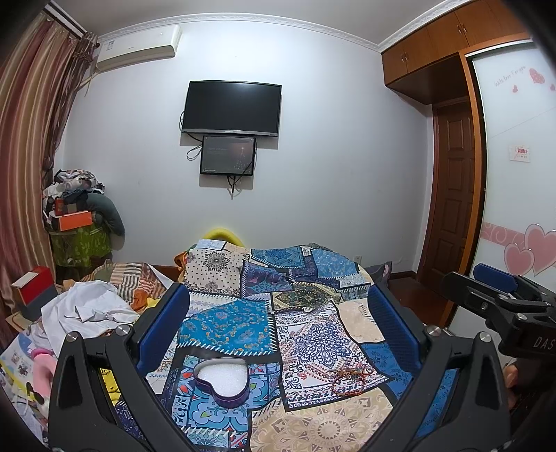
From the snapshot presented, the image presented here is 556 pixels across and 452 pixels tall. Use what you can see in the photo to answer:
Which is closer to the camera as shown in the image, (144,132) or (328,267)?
(328,267)

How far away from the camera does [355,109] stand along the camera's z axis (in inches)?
65.32

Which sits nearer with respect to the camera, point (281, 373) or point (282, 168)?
point (281, 373)

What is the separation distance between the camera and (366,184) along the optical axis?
1.82m

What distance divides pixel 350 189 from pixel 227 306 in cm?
156.3

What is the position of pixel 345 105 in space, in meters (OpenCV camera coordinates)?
(0.602, -1.067, 1.637)

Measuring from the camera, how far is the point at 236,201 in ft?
5.38

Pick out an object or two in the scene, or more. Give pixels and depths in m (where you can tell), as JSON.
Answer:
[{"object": "patchwork bedspread", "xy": [312, 344], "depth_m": 0.371}, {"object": "open purple heart-shaped box", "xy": [222, 380], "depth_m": 0.285}, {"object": "red box", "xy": [33, 289]}]

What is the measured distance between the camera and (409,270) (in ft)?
7.09

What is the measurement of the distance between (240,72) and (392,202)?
6.047 feet

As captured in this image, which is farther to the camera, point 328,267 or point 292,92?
point 292,92

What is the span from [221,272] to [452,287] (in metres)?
0.76

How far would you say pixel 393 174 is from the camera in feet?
6.08

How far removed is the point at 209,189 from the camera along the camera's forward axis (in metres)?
1.58

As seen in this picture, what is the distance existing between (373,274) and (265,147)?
139.8 centimetres

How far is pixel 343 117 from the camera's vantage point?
165.7 cm

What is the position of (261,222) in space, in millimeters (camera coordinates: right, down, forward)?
(-136, -12, 1710)

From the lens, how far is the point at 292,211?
1739 millimetres
